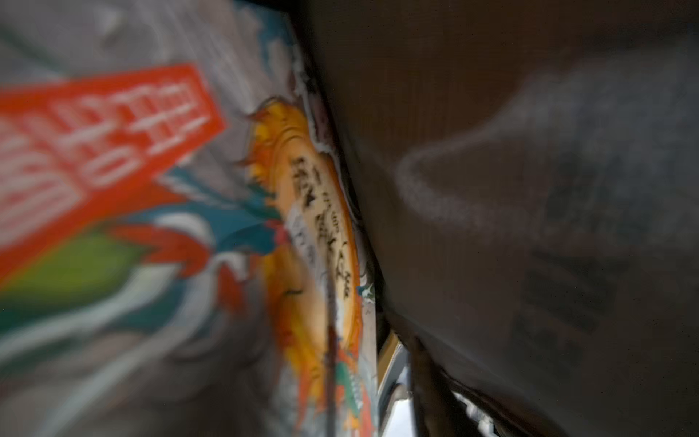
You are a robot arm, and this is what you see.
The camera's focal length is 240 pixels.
1. From this vantage point, how far off is the spot at column 437, row 388 (centimetres)?
6.8 cm.
2. Estimate the true distance between the spot at column 279, row 396 and the spot at column 264, row 392. Answer in centimetres.
1.0 cm.
3. The spot at column 455, row 398 — depth (centimetres)?
6.5 cm.
4. distance camera the spot at column 444, row 401
Answer in centimetres.
6.4 cm.
5. If I'm looking through this camera, how far away is the spot at column 292, row 366 (centimetres)?
8.2 cm.
